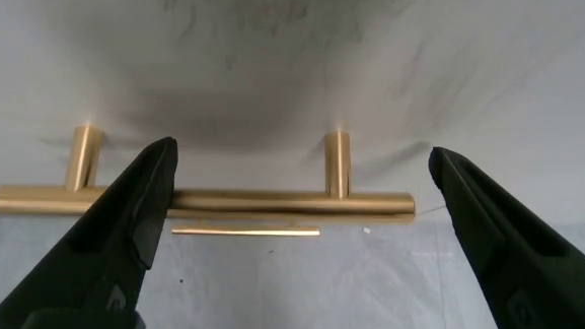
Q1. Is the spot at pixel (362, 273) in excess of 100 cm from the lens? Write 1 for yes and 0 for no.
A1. 0

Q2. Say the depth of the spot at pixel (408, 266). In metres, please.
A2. 0.517 m

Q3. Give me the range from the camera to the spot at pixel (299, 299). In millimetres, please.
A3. 510 mm

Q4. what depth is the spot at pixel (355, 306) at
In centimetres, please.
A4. 51.6 cm

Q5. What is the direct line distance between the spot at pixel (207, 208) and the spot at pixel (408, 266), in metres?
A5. 0.458 m

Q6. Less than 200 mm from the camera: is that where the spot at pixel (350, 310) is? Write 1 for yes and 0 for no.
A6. 0

